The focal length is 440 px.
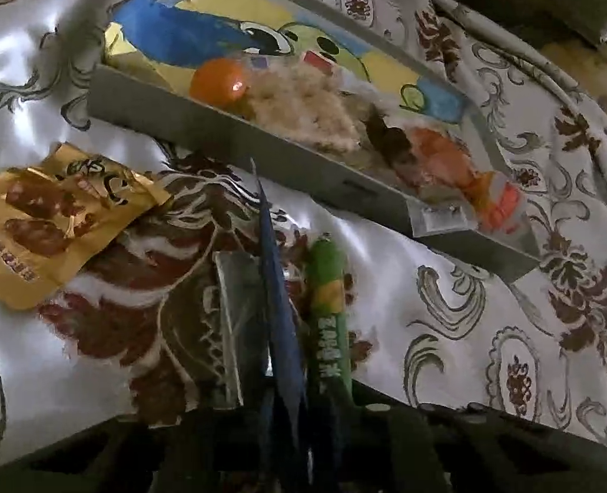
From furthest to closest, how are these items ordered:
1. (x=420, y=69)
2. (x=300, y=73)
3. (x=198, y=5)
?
1. (x=420, y=69)
2. (x=198, y=5)
3. (x=300, y=73)

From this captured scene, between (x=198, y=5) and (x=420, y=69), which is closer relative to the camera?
(x=198, y=5)

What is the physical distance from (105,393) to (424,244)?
22.8 centimetres

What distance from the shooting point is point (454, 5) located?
63.8cm

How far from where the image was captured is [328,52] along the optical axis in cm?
40.3

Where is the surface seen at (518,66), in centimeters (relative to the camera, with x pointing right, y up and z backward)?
(32.6, 28.2, -57.7)

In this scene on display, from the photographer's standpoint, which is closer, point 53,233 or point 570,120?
point 53,233

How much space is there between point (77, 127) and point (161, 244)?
3.54 inches

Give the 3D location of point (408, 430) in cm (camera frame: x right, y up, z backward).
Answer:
(2.2, -3.8, -8.5)

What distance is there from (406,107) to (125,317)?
36.6 cm

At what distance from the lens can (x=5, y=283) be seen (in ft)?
0.406

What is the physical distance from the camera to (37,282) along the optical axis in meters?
0.131

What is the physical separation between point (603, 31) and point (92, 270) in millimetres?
740

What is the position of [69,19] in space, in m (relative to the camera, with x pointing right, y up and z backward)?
(-0.142, 0.143, -0.216)

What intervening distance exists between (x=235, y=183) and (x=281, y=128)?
0.050 meters

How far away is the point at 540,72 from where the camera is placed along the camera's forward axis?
1.810 ft

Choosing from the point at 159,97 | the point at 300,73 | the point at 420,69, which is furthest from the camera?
the point at 420,69

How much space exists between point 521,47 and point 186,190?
608 millimetres

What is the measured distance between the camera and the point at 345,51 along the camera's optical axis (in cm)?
41.7

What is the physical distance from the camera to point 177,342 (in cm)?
15.7

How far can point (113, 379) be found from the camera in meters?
0.131

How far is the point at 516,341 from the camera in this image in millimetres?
266

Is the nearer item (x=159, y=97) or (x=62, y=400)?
(x=62, y=400)
